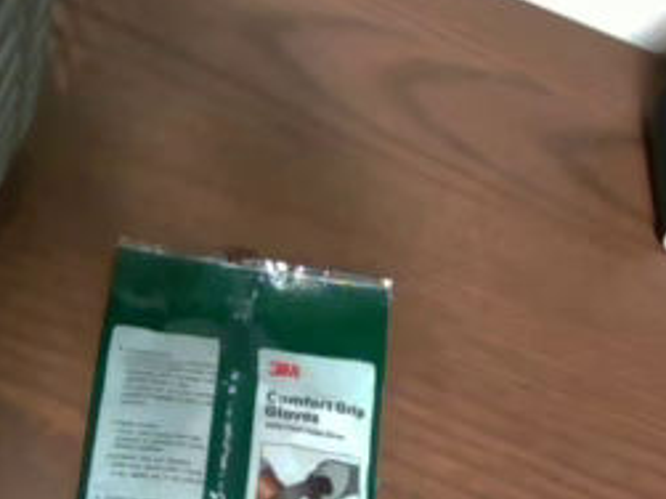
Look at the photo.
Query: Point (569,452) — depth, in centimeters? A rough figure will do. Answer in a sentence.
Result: Along the camera's viewing axis, point (569,452) is 46 cm out.
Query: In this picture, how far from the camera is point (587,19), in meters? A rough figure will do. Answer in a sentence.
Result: The distance between the lens and point (587,19) is 0.58 m.
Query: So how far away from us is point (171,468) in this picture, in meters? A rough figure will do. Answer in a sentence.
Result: Looking through the camera, point (171,468) is about 0.40 m away.
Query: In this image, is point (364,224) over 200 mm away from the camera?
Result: Yes.
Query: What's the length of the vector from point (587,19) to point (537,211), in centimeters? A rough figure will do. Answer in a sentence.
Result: The distance separating point (587,19) and point (537,211) is roughly 16 cm.
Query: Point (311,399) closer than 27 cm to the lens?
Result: No.
